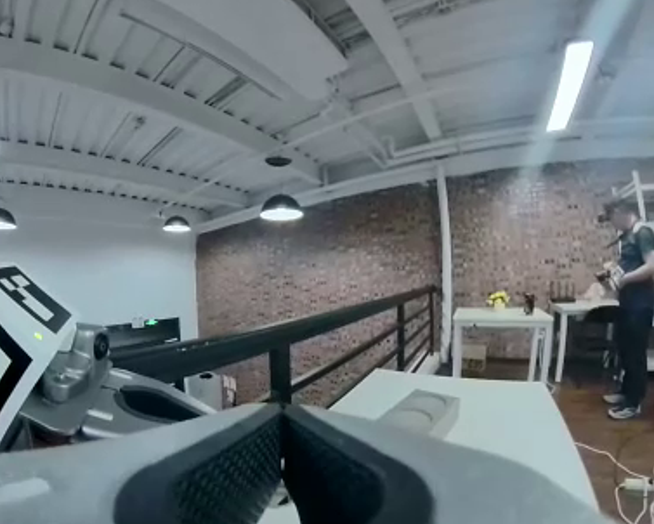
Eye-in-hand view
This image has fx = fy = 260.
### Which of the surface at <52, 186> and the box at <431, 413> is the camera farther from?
surface at <52, 186>

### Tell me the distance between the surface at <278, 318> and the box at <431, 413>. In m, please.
4.29

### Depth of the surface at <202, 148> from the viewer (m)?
3.20

